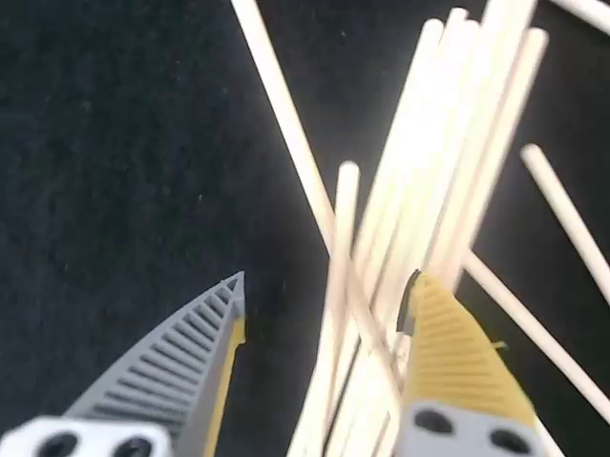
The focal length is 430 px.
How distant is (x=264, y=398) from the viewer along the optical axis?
0.153 m

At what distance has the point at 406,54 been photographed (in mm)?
129

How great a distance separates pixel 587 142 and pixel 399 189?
0.200 ft

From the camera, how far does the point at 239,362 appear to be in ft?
0.489

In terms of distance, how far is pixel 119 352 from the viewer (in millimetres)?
146

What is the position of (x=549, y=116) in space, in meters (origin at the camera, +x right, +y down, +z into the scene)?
(0.075, -0.034, 0.136)

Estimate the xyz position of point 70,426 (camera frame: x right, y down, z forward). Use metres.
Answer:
(-0.038, 0.032, 0.070)

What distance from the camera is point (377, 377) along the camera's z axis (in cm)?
15.1

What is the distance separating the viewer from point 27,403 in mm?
148

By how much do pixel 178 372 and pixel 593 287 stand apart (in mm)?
139

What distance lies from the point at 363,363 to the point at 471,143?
0.262 feet

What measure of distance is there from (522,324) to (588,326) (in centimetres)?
2.4

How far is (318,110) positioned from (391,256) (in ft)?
0.171

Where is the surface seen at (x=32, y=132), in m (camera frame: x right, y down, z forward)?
(-0.080, -0.028, 0.126)

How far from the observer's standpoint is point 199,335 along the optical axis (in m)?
0.101

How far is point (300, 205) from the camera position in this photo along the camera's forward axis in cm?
13.7

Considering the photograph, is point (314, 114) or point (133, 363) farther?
point (314, 114)

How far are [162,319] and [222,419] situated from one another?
0.141 feet

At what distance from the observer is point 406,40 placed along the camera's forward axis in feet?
0.420

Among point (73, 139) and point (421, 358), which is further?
point (73, 139)
